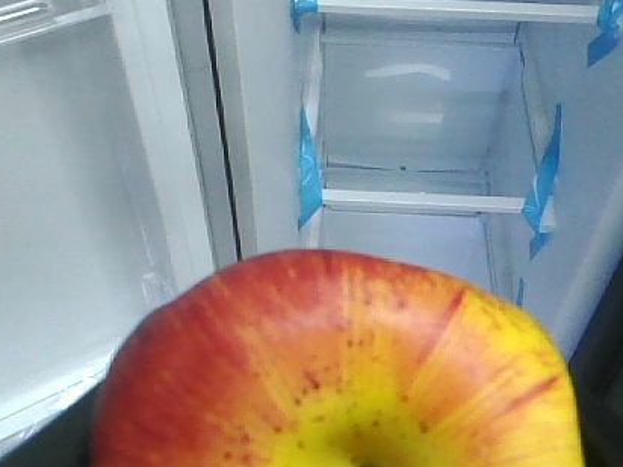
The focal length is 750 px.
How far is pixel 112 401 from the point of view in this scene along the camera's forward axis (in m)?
0.091

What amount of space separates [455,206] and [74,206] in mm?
466

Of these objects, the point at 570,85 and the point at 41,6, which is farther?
the point at 570,85

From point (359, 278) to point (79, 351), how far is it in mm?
576

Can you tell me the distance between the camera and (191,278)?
599 mm

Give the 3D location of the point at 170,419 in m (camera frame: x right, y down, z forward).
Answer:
(-0.016, 0.021, 0.085)

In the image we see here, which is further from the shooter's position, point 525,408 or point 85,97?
point 85,97

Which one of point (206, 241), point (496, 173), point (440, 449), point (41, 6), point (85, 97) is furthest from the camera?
point (496, 173)

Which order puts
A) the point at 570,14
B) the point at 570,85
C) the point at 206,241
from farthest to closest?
1. the point at 570,85
2. the point at 570,14
3. the point at 206,241

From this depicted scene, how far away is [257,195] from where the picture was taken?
2.219 feet

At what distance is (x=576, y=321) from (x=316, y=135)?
38.3 cm

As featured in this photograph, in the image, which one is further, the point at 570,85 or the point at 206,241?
the point at 570,85

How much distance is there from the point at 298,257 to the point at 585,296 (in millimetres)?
752

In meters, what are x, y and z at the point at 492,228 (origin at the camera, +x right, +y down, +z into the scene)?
(0.288, -0.007, 1.177)

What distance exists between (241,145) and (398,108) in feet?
2.104

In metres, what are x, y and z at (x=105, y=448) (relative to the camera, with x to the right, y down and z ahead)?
(-0.024, 0.025, 0.088)

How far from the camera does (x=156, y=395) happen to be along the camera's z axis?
0.086 m

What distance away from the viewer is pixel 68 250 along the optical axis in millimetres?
547

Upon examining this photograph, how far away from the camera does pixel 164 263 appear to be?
0.590m

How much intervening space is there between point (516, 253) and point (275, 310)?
990 millimetres

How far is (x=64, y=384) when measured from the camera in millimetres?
626

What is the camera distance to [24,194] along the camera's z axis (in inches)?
19.45

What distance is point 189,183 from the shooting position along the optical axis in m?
0.534
